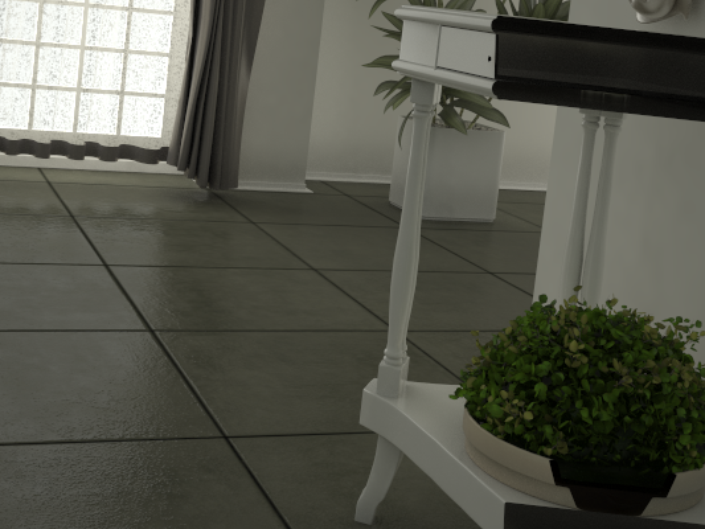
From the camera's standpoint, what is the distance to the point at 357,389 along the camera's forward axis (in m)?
2.49

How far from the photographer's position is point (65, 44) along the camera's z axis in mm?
4217

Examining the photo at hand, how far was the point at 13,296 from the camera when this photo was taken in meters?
2.83

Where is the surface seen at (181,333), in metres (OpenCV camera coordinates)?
(-0.39, 0.16, 2.71)

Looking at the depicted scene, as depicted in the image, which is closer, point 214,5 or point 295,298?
point 295,298

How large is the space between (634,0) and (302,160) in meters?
2.85

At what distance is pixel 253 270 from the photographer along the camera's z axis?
3367mm

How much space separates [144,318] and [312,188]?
6.93 ft

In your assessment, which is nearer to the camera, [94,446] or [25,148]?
[94,446]

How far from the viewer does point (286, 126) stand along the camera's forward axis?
464 centimetres

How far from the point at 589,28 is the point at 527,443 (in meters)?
0.73

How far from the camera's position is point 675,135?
1976 mm

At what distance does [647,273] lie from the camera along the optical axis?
2.05 m

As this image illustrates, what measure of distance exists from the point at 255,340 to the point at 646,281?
1003 mm

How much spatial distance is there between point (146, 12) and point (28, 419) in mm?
2504

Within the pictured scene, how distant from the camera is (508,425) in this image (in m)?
1.55

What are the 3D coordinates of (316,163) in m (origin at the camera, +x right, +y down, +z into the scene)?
(-0.15, -0.44, 5.06)

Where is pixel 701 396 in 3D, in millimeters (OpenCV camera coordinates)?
(459, 169, 1601)

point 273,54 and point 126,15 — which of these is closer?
point 126,15

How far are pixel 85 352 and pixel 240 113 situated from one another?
202cm

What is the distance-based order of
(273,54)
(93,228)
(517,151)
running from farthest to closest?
(517,151), (273,54), (93,228)

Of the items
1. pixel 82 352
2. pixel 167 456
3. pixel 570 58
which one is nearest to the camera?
pixel 570 58

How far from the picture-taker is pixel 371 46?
5.02 m
